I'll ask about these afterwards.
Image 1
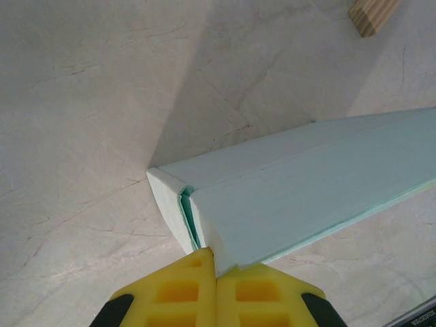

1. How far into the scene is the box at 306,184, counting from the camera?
Around 10.0cm.
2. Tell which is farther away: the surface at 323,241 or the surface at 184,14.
The surface at 323,241 is more distant.
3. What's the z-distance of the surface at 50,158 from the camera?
About 16.8cm from the camera.
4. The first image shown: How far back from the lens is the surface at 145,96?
Close to 18.3cm.
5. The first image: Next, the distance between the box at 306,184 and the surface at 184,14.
My estimate is 14.9cm.
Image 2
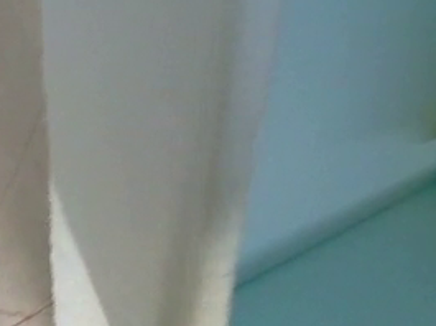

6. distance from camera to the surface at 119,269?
About 9.3cm.
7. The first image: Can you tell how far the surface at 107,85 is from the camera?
I'd estimate 17.3cm.
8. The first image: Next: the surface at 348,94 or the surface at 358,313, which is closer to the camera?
The surface at 348,94 is nearer.
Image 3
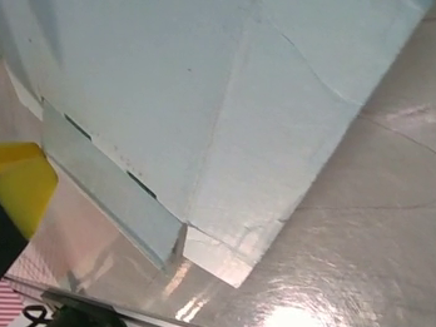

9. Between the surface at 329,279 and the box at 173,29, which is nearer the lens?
Looks like the box at 173,29.
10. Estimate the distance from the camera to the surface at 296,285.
Around 21.9cm.
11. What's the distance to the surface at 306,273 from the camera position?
Somewhere near 20.9cm.
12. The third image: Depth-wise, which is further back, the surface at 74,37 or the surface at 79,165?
It would be the surface at 79,165.
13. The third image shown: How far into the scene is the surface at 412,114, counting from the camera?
Close to 13.4cm.
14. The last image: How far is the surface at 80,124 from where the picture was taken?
26.0cm.
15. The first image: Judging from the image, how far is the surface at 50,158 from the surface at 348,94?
Approximately 25.1cm.
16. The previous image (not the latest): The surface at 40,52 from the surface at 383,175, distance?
They're about 11.1cm apart.
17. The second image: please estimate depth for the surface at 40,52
Roughly 11.7cm from the viewpoint.
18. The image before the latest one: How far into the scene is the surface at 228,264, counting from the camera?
About 7.7cm.
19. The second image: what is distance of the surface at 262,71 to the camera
Depth: 6.9cm.
